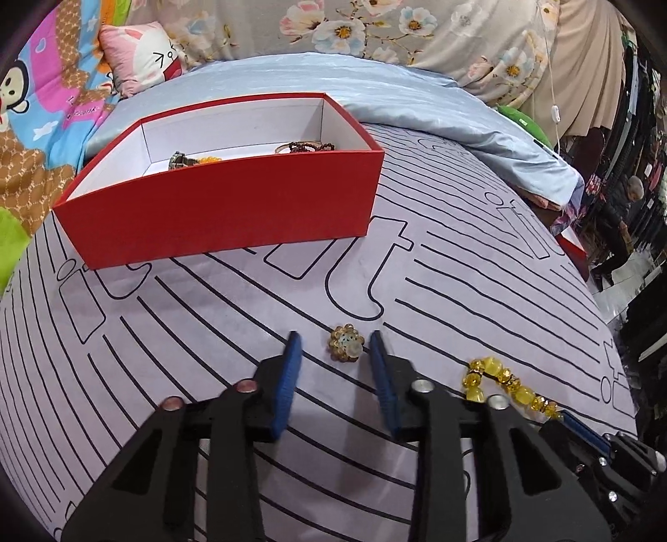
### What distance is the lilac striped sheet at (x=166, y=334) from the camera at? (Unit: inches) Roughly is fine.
5 inches

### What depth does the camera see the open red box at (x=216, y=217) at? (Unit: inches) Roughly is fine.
5 inches

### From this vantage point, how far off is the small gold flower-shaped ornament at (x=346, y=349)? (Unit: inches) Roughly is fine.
5 inches

